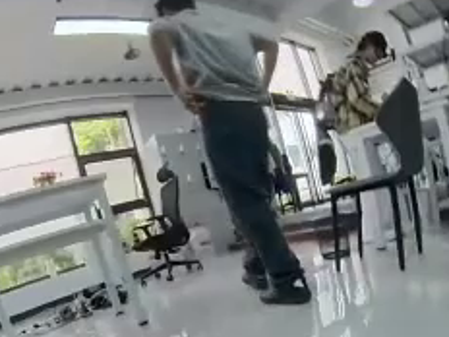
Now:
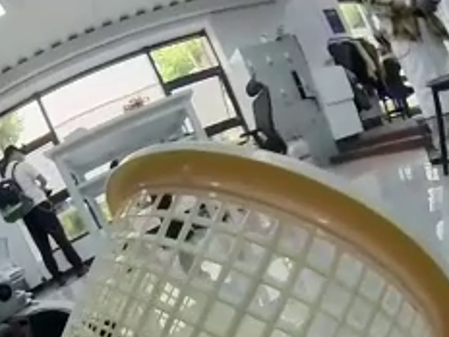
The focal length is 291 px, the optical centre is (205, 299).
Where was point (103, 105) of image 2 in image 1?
[12, 168]
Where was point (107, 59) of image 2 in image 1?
[28, 121]
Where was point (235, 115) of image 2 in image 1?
[142, 197]
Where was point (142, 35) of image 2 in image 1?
[66, 105]
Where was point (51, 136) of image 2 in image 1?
out of view
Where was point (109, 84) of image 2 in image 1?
[24, 147]
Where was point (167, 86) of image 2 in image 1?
[81, 159]
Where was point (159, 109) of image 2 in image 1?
[72, 188]
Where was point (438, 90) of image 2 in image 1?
[337, 196]
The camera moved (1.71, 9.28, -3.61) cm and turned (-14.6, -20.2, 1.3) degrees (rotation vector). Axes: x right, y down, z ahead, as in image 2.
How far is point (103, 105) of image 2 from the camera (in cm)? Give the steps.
Match in image 1: (12, 168)
Lens distortion: too large to triangulate
Estimated depth ≈ 359.8 cm
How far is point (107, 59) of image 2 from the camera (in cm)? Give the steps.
Match in image 1: (28, 121)
Lens distortion: too large to triangulate
Estimated depth ≈ 333.9 cm
